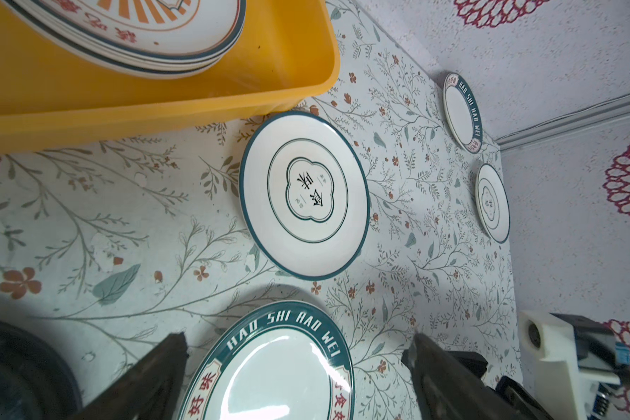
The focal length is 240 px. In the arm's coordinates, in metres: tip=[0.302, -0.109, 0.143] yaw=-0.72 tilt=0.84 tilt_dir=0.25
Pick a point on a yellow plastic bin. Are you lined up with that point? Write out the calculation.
Yellow plastic bin: at (51, 99)
Where the gripper would land, going straight down: (208, 300)
Offset right in the image ≈ -0.119 m
Offset up in the image ≈ 0.139 m
Image right, in the arm's axes = (cos(yaw), sin(yaw)) = (cos(-0.72), sin(-0.72)) = (0.752, -0.659)
Image up, in the arm's axes = (-sin(yaw), cos(yaw)) = (0.659, 0.752)
Move = offset right × image right + offset up × image up = -0.119 × (0.752, -0.659) + 0.139 × (0.659, 0.752) = (0.002, 0.183) m
New position = tip + move = (0.302, -0.109) + (0.002, 0.183) = (0.304, 0.074) m
Distance to move = √(0.002² + 0.183²) = 0.183 m
Lined up (within 0.02 m)? 0.183 ≥ 0.02, so no
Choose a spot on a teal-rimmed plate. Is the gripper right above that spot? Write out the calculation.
Teal-rimmed plate: at (273, 374)
Where the gripper would land, going straight down: (208, 300)
Offset right in the image ≈ 0.064 m
Offset up in the image ≈ -0.068 m
Image right, in the arm's axes = (cos(yaw), sin(yaw)) = (cos(-0.72), sin(-0.72)) = (0.752, -0.659)
Image up, in the arm's axes = (-sin(yaw), cos(yaw)) = (0.659, 0.752)
Move = offset right × image right + offset up × image up = 0.064 × (0.752, -0.659) + (-0.068) × (0.659, 0.752) = (0.003, -0.093) m
New position = tip + move = (0.302, -0.109) + (0.003, -0.093) = (0.305, -0.202) m
Distance to move = √(0.003² + (-0.093)²) = 0.093 m
Lined up (within 0.02 m)? 0.093 ≥ 0.02, so no
